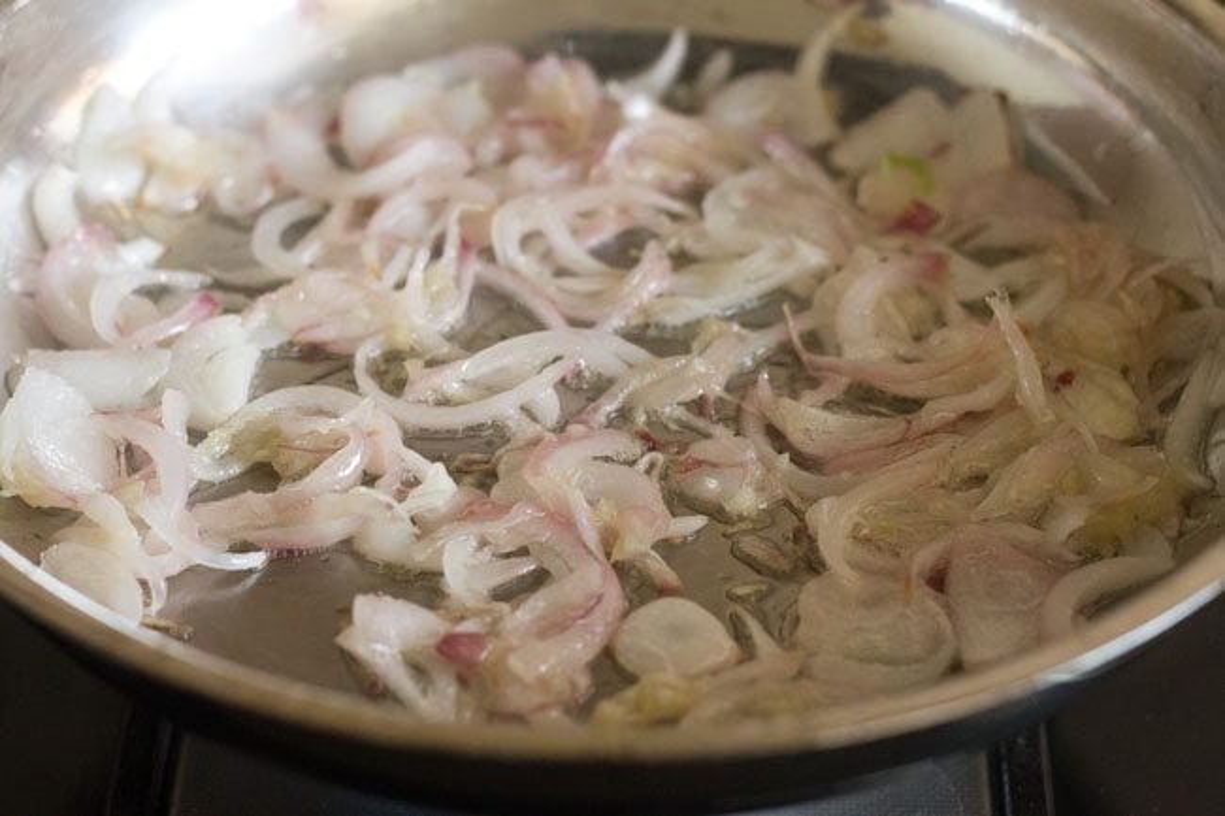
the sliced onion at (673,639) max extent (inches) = 0.9
